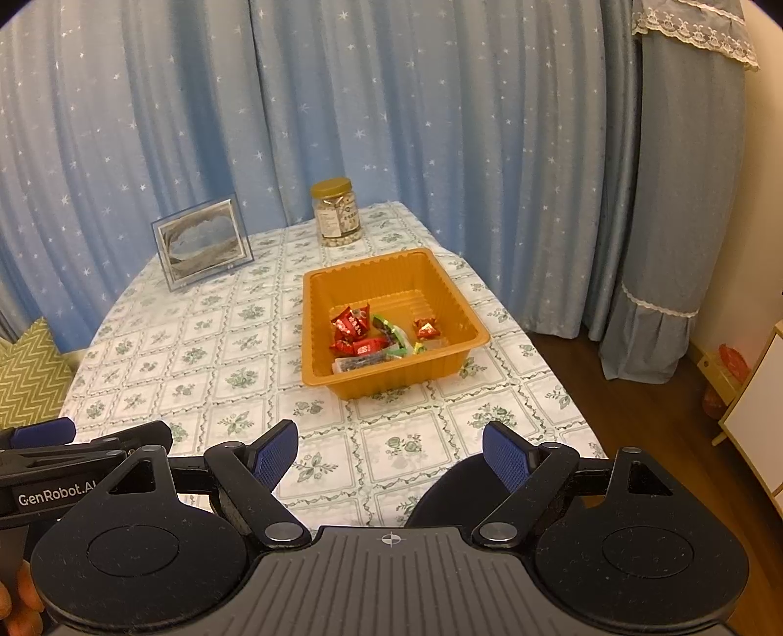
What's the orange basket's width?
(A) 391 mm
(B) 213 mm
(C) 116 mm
(B) 213 mm
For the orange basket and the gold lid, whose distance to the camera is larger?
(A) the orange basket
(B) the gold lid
(B) the gold lid
